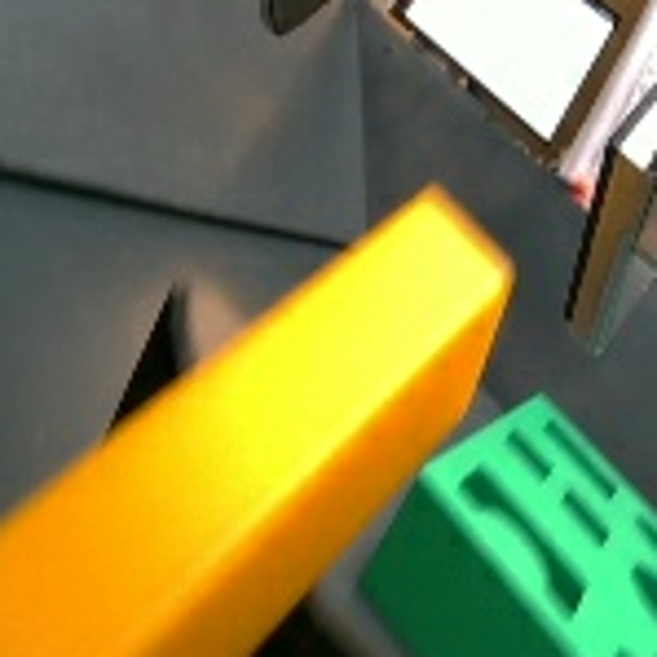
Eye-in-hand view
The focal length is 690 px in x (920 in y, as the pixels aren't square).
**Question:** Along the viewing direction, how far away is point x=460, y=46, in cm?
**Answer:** approx. 240.8cm

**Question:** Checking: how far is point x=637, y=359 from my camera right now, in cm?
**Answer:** approx. 54.0cm

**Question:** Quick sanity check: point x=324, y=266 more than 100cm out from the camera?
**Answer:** no

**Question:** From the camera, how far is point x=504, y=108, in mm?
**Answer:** approx. 2384mm

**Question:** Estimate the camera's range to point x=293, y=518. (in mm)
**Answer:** approx. 143mm

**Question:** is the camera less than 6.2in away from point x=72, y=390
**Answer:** no

